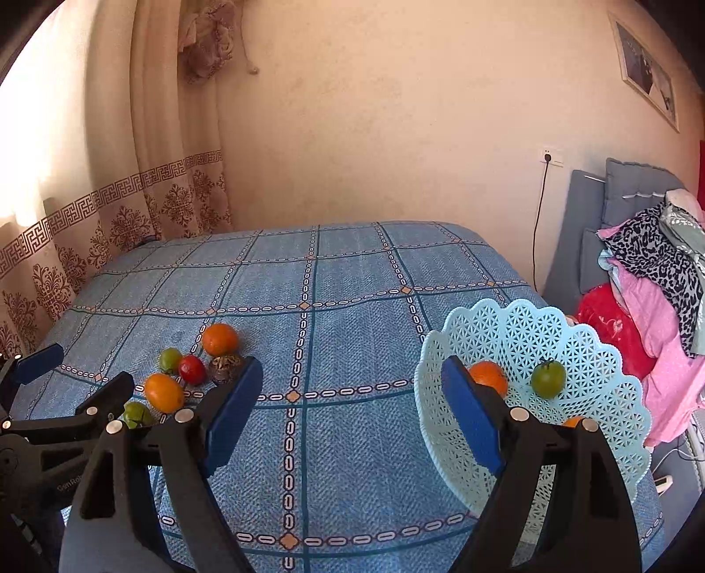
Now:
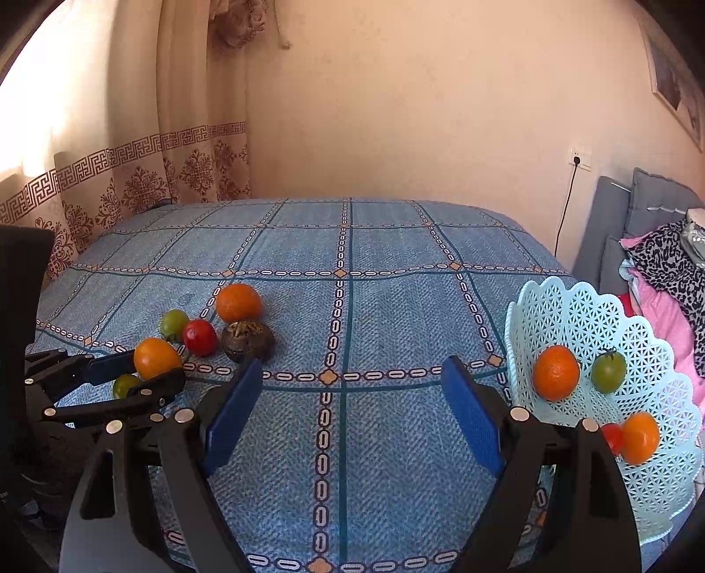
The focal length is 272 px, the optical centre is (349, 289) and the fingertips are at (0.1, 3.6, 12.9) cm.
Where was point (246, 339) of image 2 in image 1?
[227, 370]
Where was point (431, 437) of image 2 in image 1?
[373, 441]
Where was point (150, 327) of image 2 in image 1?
[150, 363]
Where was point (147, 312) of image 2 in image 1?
[146, 350]
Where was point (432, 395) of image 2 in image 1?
[376, 407]
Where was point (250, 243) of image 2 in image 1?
[229, 281]
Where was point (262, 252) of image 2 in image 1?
[238, 290]
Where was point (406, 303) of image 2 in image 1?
[359, 330]
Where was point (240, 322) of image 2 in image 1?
[222, 357]
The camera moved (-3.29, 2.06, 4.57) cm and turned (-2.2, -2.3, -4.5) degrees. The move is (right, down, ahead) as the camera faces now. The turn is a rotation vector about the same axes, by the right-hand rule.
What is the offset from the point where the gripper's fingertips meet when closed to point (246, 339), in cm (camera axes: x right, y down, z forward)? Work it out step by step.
Match in image 1: (227, 370)
Lens distortion: too large to triangulate
Depth by eye ≈ 18.2 cm
Right of the camera ≈ -7.3 cm
Down from the camera ≈ 3.6 cm
From the fingertips = (right, down, depth) − fingertips = (-7.3, 3.6, 18.2) − (0.1, 3.6, 12.9) = (-7.4, 0.0, 5.3) cm
Would the fingertips close on that exact spot? no
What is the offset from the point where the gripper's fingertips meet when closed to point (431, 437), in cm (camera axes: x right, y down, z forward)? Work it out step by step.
Match in image 1: (373, 441)
Lens distortion: too large to triangulate
Depth by eye ≈ 14.1 cm
Right of the camera ≈ 5.0 cm
Down from the camera ≈ 9.0 cm
From the fingertips = (right, down, depth) − fingertips = (5.0, 9.0, 14.1) − (0.1, 3.6, 12.9) = (4.9, 5.4, 1.2) cm
Would the fingertips close on that exact spot? no
